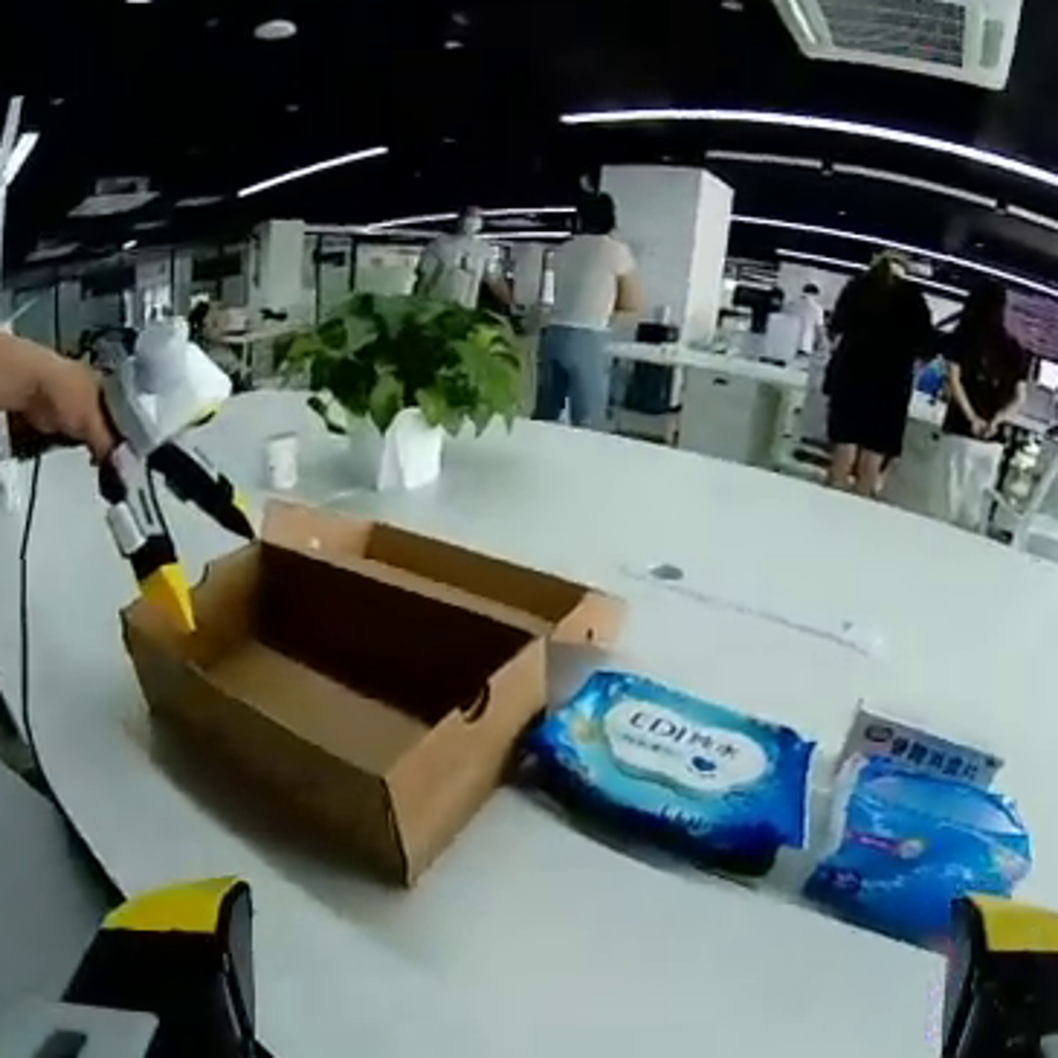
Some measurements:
Physically, the blue soft pack at (708, 778) is about 0.171 m in length.
Of the cardboard shoe box and the blue soft pack at (708, 778), the camera is farther from the cardboard shoe box.
From the viewpoint of this photo, the potted plant is 0.765 m away.
